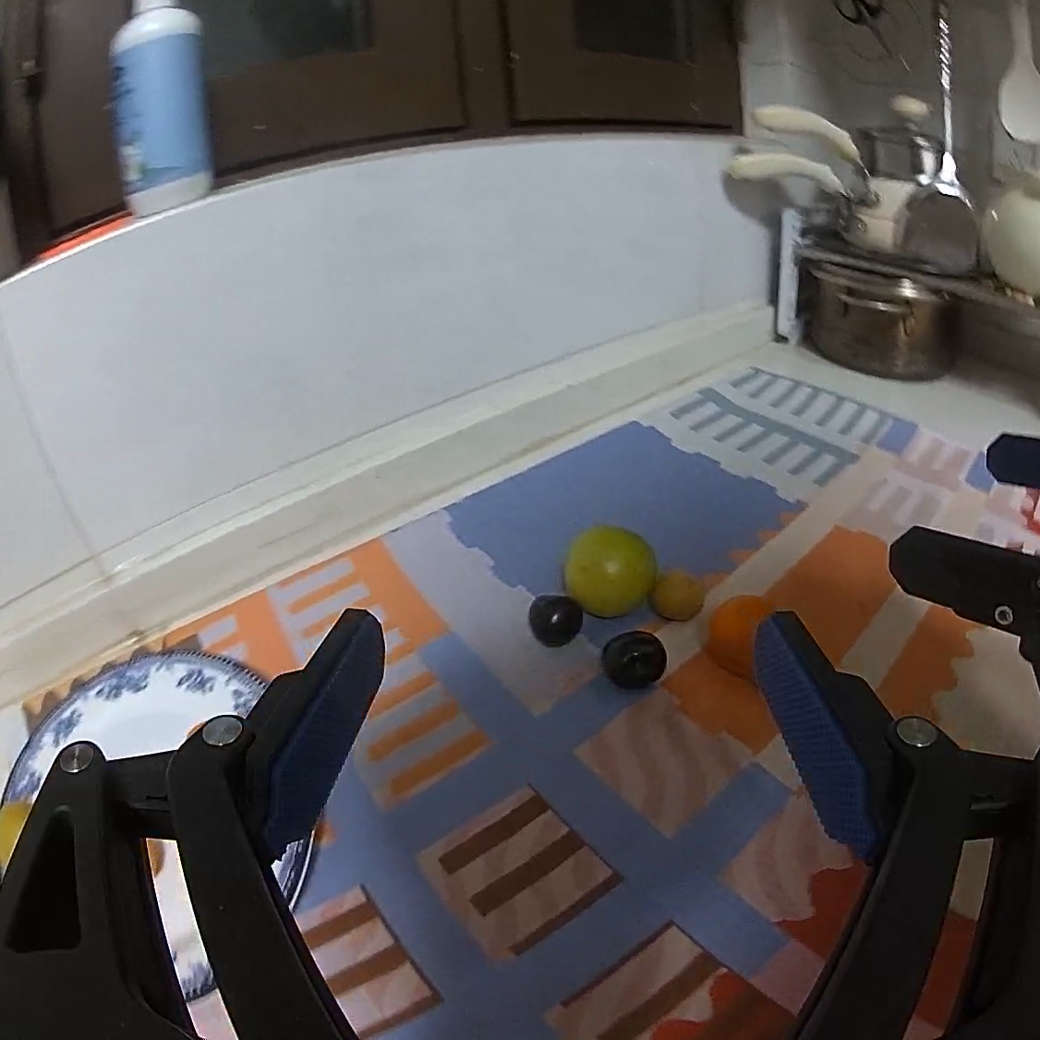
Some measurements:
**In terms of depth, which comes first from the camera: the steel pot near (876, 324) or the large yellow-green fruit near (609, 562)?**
large yellow-green fruit

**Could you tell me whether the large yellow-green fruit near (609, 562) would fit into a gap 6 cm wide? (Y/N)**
Y

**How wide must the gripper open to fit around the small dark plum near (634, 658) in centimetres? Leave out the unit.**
3.0

